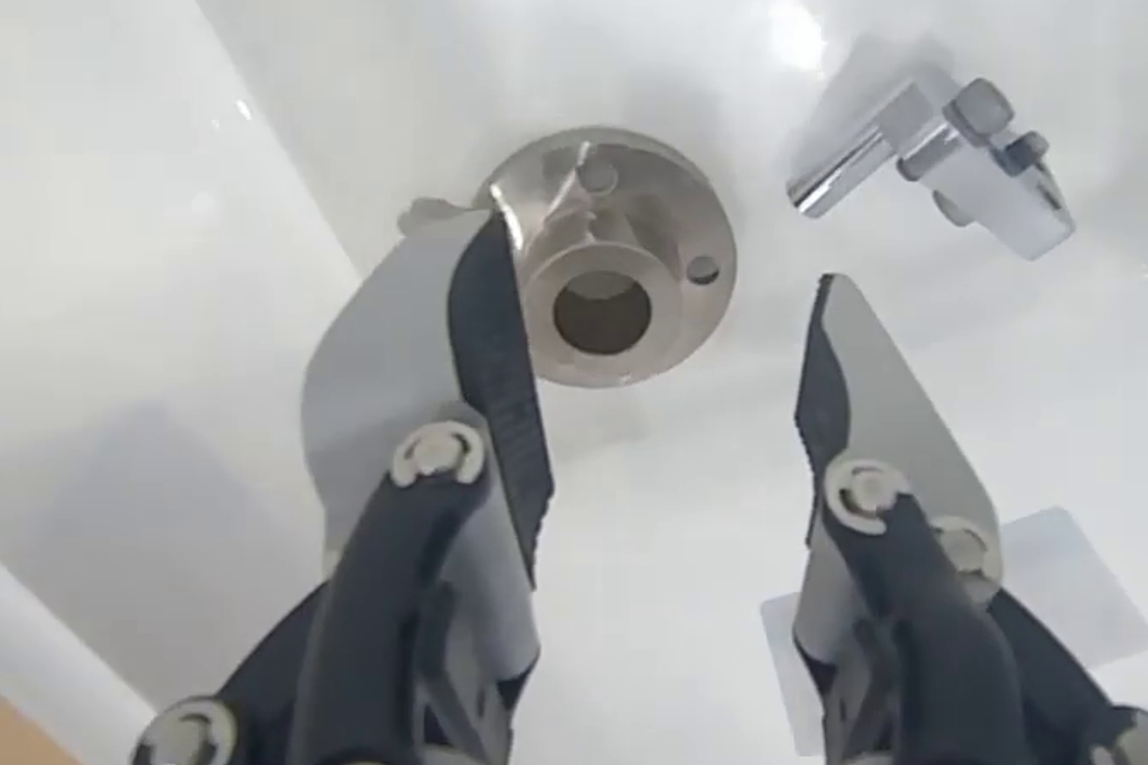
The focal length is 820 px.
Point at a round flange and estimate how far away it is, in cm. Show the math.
Location: (625, 243)
Endpoints: (576, 128), (657, 372)
Apparent size = sqrt((657 - 576)^2 + (372 - 128)^2) = 257 px
True size: about 4.9 cm
Depth = focal length * true size / apparent size = 820 * 4.9 / 257 = 15.6 cm
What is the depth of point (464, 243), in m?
0.120
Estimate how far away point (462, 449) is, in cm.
9.4
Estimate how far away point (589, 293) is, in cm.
15.6
